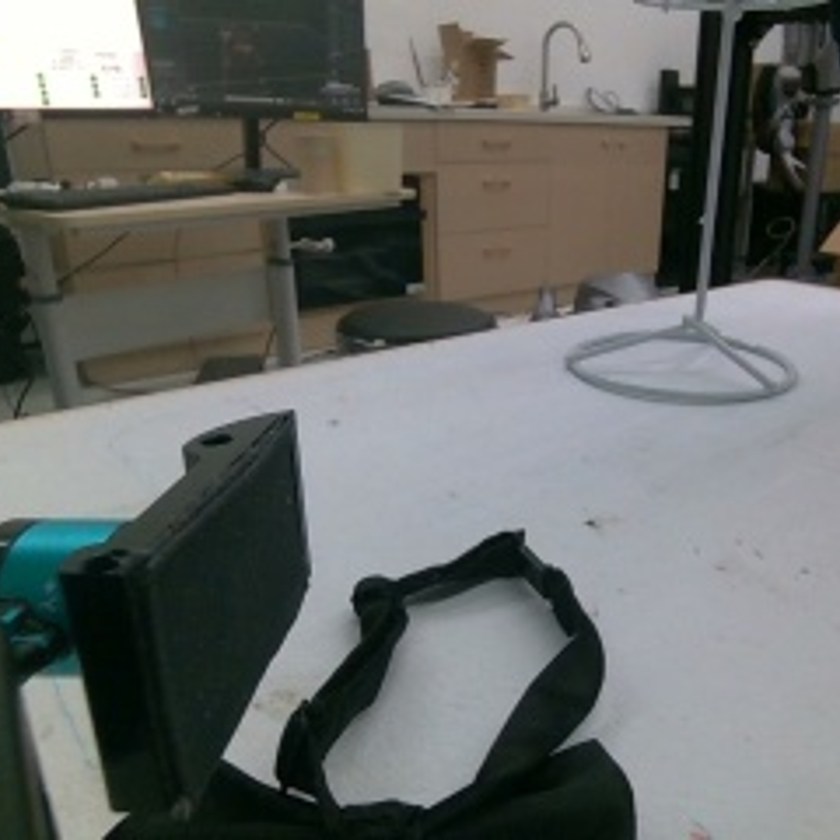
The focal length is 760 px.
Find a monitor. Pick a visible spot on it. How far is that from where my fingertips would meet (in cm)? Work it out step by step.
Where the fingertips would meet: at (589, 470), depth ≈ 11.4 cm
Monitor: at (250, 57), depth ≈ 176.0 cm
Forward = object depth - fingertip depth = 176.0 - 11.4 = 164.6 cm
Right of the fingertips ≈ -65.0 cm
Down from the fingertips ≈ -85.2 cm
Straight-line distance = √(forward² + right² + down²) = √(164.6² + (-65.0)² + (-85.2)²) = 196.4 cm
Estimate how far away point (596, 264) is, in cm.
344.1
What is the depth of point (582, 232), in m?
3.342
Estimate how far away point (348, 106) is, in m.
1.898
